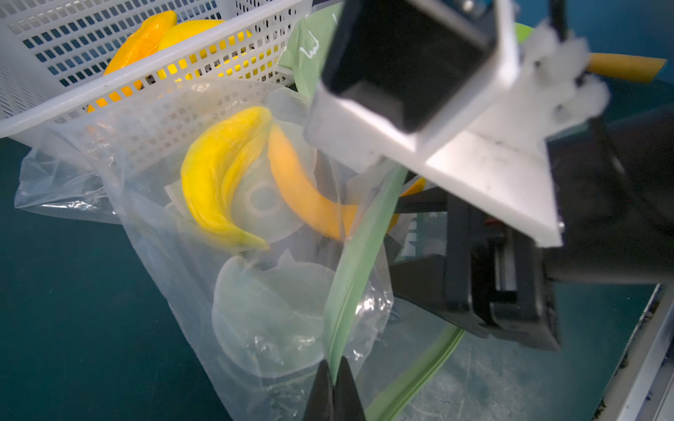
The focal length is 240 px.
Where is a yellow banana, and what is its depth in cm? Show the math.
Location: (215, 175)
Edges: (223, 245), (227, 118)
Apparent size = √((227 − 223)² + (245 − 118)²) = 127 px
Physical size ≈ 10.9 cm
Distance from the camera = focal length × physical size ÷ apparent size = 240 × 10.9 ÷ 127 = 20.6 cm
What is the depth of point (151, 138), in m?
0.23
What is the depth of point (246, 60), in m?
0.26
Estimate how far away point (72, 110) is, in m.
0.18
